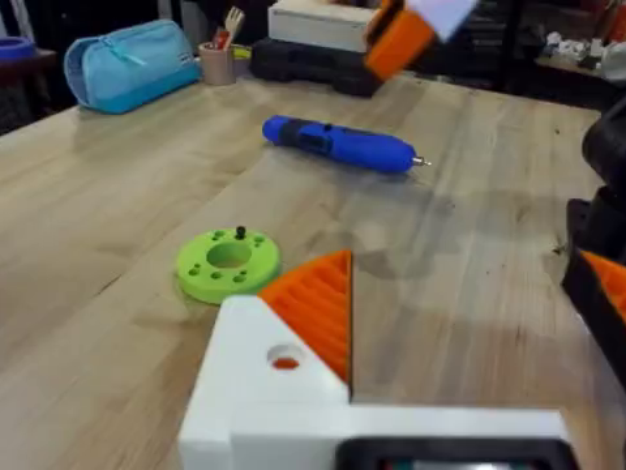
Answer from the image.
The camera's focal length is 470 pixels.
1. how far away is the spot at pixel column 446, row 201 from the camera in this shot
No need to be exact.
around 54 centimeters
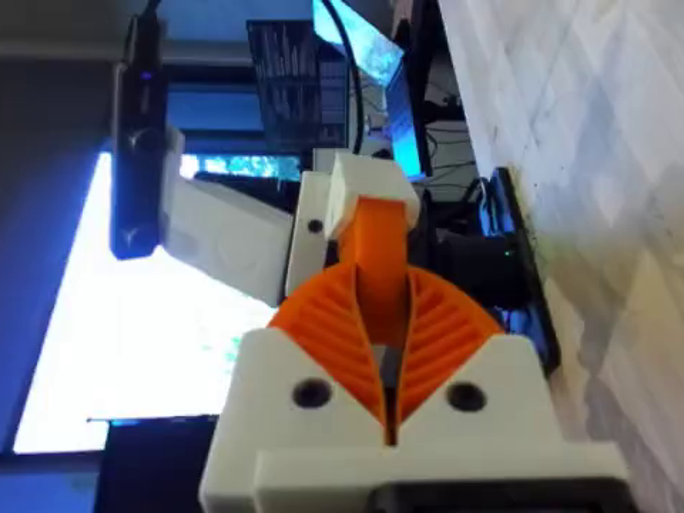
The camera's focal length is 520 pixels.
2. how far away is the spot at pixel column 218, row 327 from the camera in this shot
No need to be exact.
around 220 centimeters
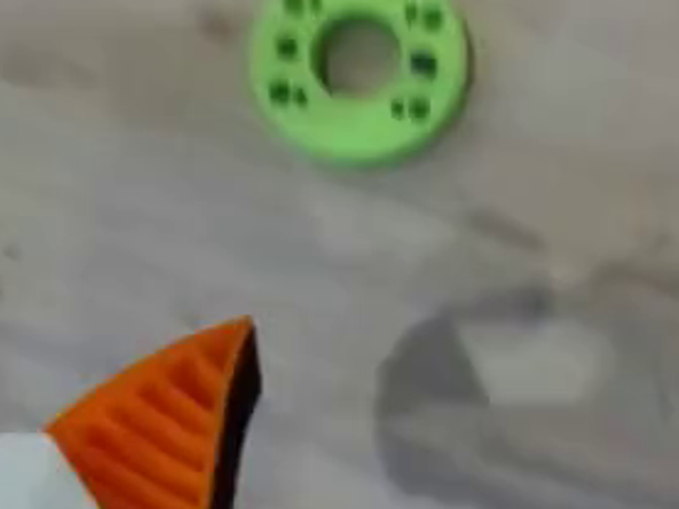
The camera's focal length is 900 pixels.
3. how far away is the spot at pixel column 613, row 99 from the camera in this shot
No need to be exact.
around 36 centimeters
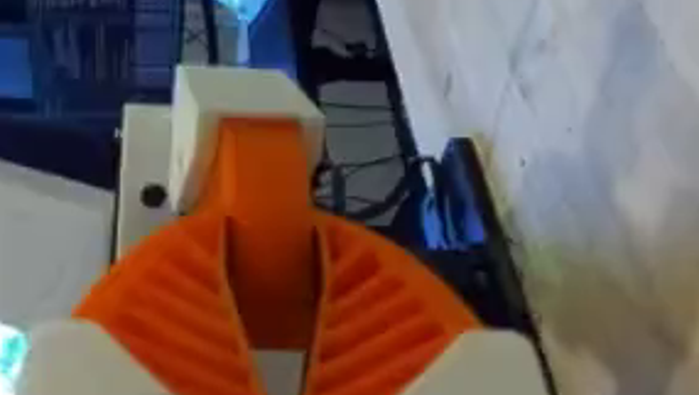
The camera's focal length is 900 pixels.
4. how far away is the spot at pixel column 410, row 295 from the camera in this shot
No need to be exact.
around 14 centimeters
